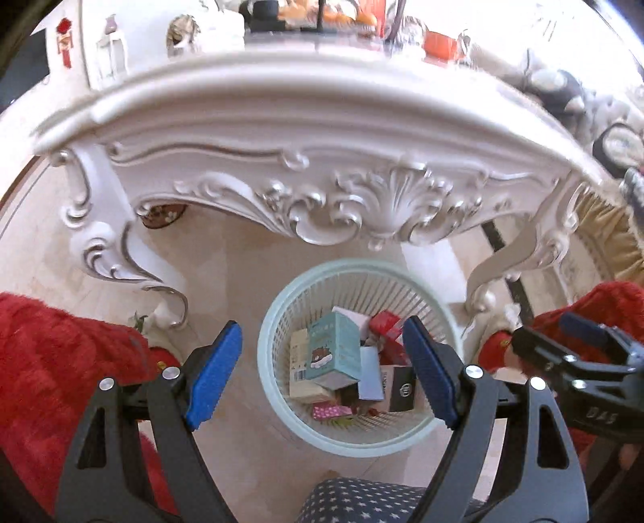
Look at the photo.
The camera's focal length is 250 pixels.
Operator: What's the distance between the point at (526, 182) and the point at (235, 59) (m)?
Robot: Around 0.356 meters.
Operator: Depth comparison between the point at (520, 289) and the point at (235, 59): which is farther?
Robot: The point at (520, 289).
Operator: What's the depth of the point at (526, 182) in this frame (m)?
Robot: Around 0.236 meters.
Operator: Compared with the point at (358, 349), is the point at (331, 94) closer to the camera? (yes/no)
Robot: Yes.
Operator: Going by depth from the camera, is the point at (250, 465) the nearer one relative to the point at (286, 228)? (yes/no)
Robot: No.
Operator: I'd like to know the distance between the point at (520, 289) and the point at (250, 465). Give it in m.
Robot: Around 0.889 meters.
